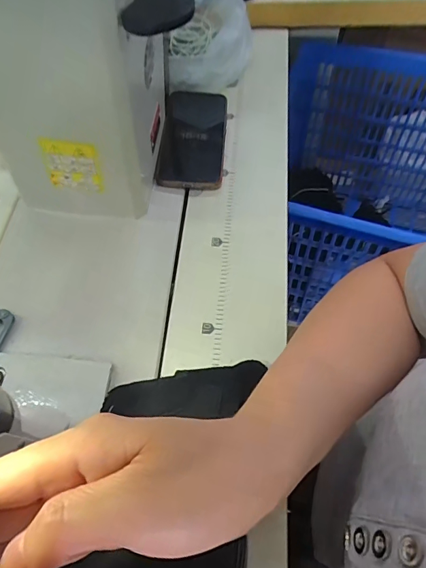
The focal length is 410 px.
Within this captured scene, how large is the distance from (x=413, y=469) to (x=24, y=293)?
346mm

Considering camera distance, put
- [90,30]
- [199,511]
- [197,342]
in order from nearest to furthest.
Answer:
[199,511] < [90,30] < [197,342]

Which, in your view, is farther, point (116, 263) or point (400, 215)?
point (400, 215)

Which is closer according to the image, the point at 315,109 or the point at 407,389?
the point at 407,389

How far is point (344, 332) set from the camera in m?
0.27

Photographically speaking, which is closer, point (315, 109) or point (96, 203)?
point (96, 203)

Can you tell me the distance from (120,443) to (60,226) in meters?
0.32

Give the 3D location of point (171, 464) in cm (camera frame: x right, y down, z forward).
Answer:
(-1.6, 6.7, 15.2)

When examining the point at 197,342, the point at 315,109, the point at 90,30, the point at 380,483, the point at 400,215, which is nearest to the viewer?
the point at 380,483

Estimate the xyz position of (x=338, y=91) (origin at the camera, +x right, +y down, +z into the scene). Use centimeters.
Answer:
(27.6, -42.3, 88.9)

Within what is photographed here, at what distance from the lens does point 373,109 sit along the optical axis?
3.021 feet

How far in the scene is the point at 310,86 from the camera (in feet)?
2.94

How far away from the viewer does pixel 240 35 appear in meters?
0.50

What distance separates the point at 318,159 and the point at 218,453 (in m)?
1.04

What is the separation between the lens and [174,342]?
38.0 cm

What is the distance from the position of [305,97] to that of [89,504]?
0.96 m

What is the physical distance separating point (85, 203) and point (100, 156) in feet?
0.24

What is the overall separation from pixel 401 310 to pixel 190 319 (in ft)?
0.61

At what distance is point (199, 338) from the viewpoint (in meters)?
0.38

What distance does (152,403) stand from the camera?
309 millimetres

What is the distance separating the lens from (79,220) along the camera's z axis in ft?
1.41

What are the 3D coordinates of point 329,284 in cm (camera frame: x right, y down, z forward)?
(22.9, 0.1, 80.0)

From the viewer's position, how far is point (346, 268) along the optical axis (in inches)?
29.24
